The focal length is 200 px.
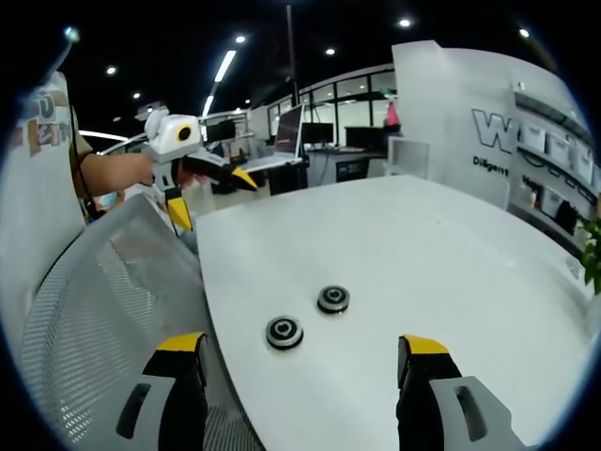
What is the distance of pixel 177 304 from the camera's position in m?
0.317

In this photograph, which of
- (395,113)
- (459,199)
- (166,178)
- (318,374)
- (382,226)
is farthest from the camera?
(395,113)

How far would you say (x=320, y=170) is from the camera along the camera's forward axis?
2156mm

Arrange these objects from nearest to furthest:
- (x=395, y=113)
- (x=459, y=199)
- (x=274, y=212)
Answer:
(x=274, y=212) → (x=459, y=199) → (x=395, y=113)

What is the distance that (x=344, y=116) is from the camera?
136.07 inches

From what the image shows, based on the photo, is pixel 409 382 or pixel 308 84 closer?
pixel 409 382

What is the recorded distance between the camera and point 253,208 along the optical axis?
61.1 cm

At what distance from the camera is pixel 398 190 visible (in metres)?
0.735

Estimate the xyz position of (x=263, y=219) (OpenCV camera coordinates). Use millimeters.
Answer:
(-107, -52, 528)

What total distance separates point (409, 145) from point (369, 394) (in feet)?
6.127

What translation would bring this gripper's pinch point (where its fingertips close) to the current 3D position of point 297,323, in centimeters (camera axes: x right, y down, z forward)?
(-1.1, 3.7, 9.1)

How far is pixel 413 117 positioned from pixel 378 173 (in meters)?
0.881

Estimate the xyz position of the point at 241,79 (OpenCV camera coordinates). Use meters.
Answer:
(-1.209, -3.148, 2.851)

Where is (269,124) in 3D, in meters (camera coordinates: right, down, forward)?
(-0.830, -2.874, 4.367)

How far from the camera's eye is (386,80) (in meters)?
2.389

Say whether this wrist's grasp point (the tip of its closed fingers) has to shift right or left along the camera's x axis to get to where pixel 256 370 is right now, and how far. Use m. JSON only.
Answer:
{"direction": "left", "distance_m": 0.055}

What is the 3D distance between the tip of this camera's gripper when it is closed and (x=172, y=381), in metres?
0.093

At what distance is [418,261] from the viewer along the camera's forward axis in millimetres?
330

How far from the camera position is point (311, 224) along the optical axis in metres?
0.486

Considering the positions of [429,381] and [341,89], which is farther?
[341,89]

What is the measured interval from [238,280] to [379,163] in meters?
2.196

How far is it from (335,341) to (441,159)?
7.882ft

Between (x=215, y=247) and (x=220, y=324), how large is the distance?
21.6cm

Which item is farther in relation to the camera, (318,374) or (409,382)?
(318,374)

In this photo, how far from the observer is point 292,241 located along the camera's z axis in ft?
1.376

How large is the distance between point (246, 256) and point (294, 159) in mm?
517

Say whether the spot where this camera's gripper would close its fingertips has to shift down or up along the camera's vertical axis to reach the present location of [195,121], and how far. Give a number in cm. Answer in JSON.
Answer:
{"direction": "up", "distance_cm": 23.4}
